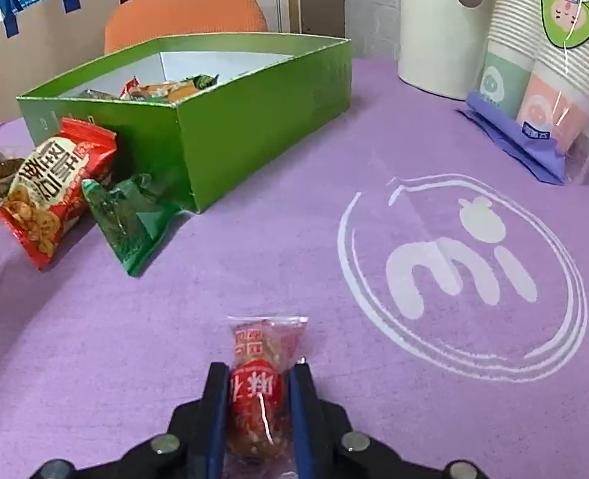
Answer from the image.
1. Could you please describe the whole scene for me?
A gripper is at the bottom of the view, with a small clear-and-red wrapped snack between its fingers, above a table with a printed circular logo. Further back there is an open box with wrapped snacks inside and more wrapped snacks beside it. Stacked cups and a white container stand at the upper right.
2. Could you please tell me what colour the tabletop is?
Light purple.
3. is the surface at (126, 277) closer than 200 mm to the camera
yes
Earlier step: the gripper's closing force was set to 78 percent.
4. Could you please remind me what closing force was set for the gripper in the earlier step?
The gripper's closing force was set to 78 percent.
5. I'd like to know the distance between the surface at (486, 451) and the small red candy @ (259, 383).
90 mm
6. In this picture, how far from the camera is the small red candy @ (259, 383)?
105 mm
